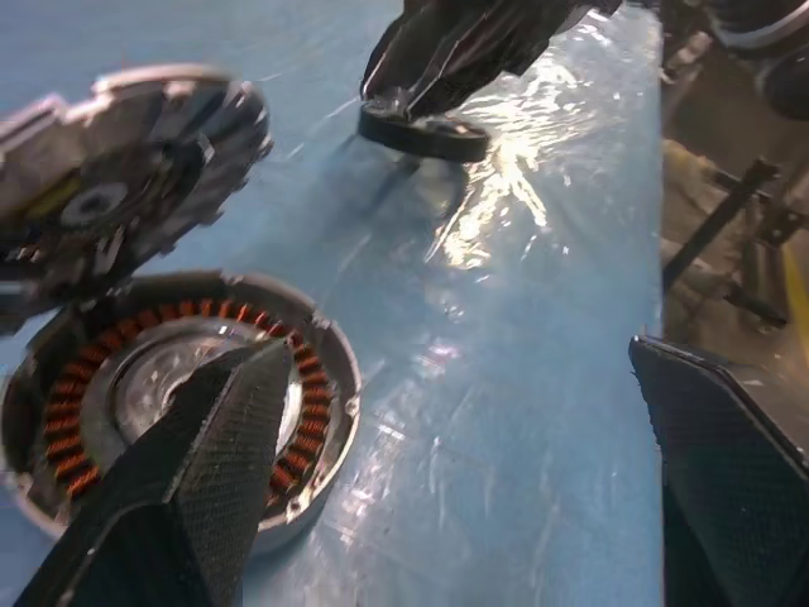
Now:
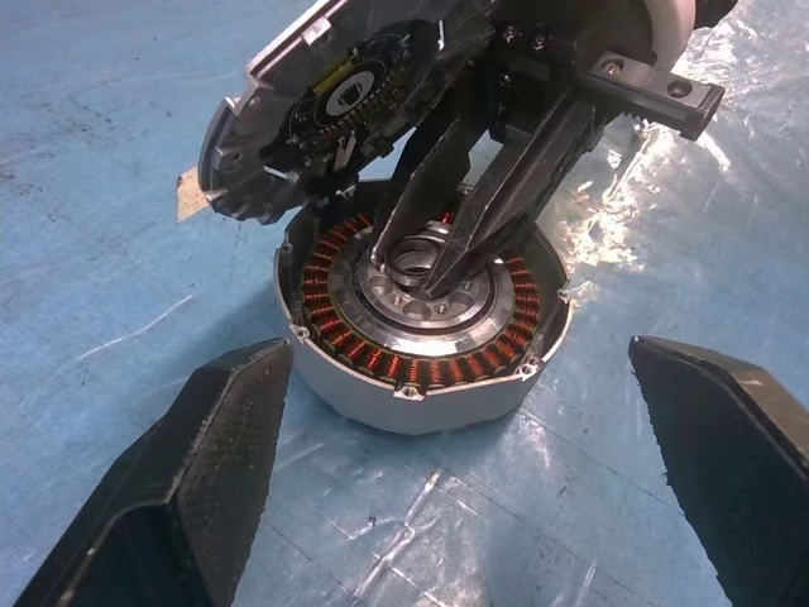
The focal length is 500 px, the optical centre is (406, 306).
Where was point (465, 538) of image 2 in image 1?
out of view
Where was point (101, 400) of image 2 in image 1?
out of view
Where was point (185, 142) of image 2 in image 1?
out of view
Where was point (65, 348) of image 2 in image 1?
out of view
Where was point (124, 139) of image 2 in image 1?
out of view
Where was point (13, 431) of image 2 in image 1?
out of view
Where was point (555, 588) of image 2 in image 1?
out of view
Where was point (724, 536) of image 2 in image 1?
on the gripper
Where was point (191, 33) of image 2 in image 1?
out of view
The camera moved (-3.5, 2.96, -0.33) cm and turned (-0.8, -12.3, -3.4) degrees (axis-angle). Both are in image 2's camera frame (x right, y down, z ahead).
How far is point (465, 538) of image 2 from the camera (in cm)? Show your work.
In image 1: out of view, so can't triangulate
Estimated depth ≈ 13.5 cm
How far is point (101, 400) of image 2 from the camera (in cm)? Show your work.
In image 1: out of view, so can't triangulate
Estimated depth ≈ 14.5 cm
